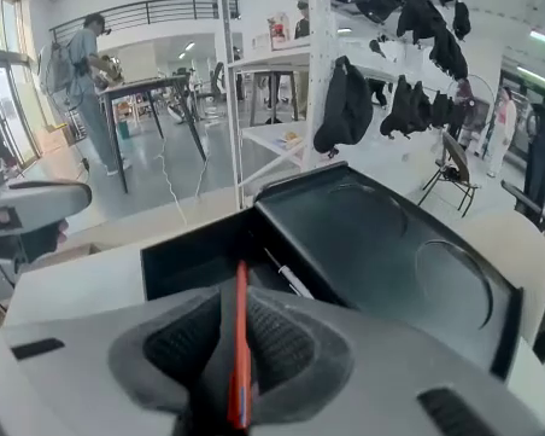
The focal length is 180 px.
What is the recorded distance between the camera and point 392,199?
18.4 cm

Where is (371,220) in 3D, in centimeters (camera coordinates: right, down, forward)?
(9.1, 0.3, 16.3)

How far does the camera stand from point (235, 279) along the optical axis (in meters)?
0.18

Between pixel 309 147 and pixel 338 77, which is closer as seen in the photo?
pixel 338 77

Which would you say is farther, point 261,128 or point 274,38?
point 261,128

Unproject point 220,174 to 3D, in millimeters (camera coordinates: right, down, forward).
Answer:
(-415, -349, 1386)

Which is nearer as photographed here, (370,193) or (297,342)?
(297,342)

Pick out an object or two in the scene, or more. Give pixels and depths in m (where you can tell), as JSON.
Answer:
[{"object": "box", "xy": [173, 255], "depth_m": 0.158}, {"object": "light-coloured pen", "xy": [288, 278], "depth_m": 0.176}, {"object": "red pen", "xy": [240, 341]}]

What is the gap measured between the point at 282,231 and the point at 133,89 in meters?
1.44

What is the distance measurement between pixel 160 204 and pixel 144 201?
16.0 centimetres

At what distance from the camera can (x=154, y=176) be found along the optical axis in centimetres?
131.9

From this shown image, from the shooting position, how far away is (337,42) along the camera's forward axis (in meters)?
0.34

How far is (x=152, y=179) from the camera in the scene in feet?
4.24

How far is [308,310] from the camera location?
82mm

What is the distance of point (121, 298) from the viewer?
5.88 inches

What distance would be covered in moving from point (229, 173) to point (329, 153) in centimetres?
104.6

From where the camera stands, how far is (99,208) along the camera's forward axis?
98.1cm

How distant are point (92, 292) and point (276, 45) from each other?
2.456ft
